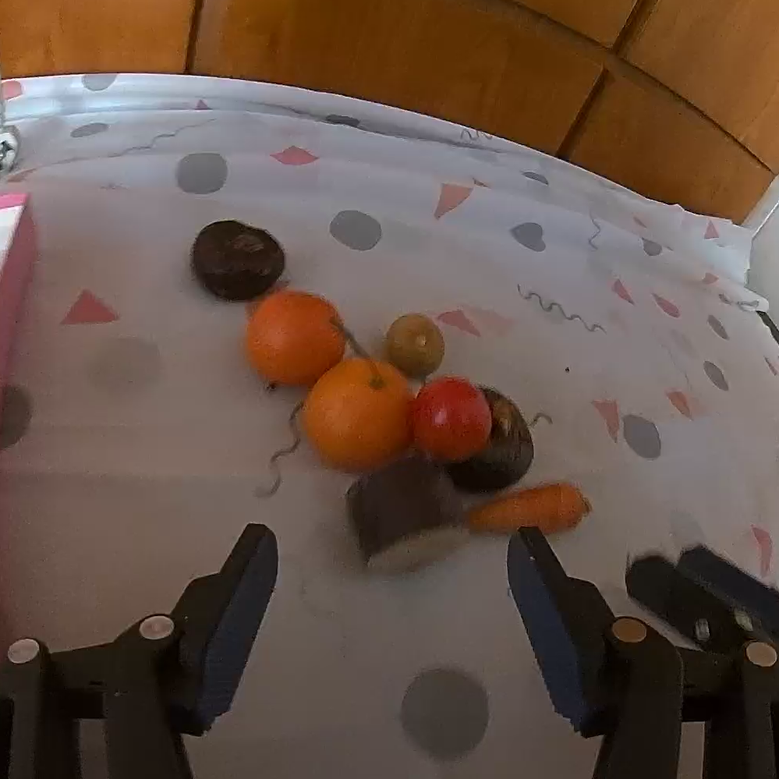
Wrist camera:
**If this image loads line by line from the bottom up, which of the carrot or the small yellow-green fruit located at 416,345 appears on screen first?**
the carrot

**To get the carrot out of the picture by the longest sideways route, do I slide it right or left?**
left

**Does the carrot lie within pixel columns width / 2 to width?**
yes

